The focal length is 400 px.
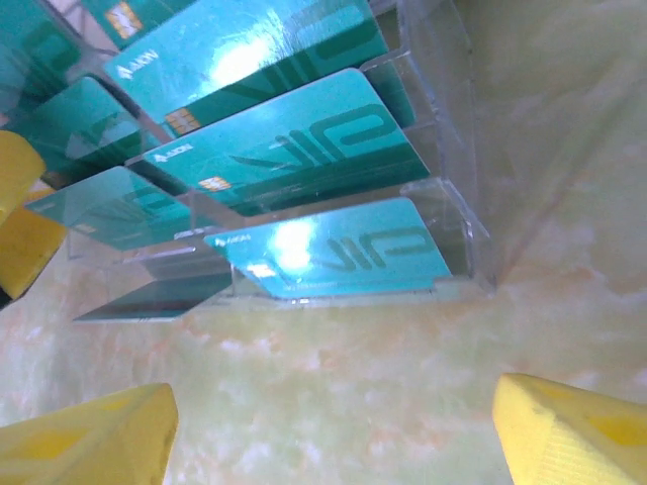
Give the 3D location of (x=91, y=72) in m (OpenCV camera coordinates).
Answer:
(-0.079, -0.057, 0.131)

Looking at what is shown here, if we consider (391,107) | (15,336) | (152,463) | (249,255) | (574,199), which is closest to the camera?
(152,463)

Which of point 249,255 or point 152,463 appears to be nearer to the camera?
point 152,463

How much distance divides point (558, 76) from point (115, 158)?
171 millimetres

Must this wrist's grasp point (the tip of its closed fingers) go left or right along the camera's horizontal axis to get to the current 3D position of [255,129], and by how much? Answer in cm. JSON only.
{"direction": "left", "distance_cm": 2.3}

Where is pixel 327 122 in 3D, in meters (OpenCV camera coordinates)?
(0.000, -0.034, 0.111)

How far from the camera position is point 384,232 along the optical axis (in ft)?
0.410

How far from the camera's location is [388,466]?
15.5cm

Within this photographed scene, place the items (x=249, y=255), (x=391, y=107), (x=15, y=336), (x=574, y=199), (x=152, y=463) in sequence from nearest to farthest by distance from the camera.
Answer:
(x=152, y=463) < (x=391, y=107) < (x=574, y=199) < (x=249, y=255) < (x=15, y=336)

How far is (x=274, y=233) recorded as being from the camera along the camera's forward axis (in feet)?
0.461

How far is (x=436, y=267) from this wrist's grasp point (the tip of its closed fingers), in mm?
61

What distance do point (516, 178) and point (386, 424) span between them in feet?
0.352

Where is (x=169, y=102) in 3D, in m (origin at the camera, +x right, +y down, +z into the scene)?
(-0.052, -0.047, 0.129)

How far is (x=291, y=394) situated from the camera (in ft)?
0.603

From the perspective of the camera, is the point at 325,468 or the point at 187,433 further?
the point at 187,433

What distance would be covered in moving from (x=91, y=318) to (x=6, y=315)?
0.255 metres

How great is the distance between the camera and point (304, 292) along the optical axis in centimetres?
17.0

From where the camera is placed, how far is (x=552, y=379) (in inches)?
5.07

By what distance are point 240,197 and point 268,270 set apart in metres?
0.032

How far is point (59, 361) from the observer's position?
0.305m

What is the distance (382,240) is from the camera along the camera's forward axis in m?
0.129

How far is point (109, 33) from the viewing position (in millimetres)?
128

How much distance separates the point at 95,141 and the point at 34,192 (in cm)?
5.9

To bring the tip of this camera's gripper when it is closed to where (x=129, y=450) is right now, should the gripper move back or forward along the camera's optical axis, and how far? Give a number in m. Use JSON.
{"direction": "back", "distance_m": 0.018}

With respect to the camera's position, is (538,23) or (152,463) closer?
(152,463)

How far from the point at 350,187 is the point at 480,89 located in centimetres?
6.6

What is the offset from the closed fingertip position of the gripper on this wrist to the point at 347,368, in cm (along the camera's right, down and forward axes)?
(0.7, 1.8, 7.7)
